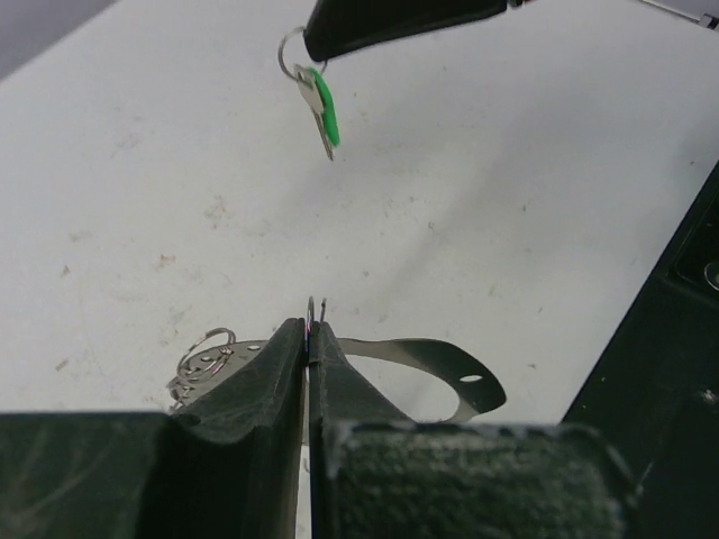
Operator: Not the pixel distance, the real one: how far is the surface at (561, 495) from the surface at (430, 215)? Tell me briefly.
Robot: Around 43.9 cm.
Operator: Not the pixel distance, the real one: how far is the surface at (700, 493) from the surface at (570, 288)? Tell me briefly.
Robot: Around 17.0 cm.
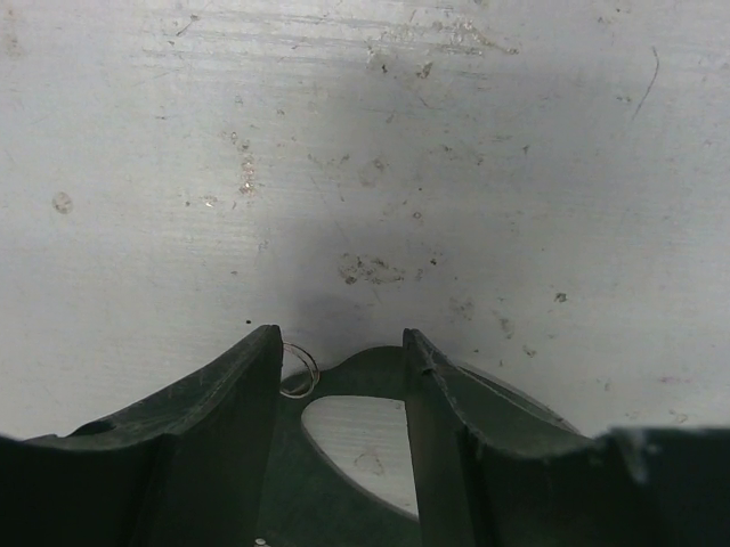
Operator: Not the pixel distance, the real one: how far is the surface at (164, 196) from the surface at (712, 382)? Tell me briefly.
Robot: Around 20.1 cm.
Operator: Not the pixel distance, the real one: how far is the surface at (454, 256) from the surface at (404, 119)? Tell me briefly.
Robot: Around 4.7 cm.
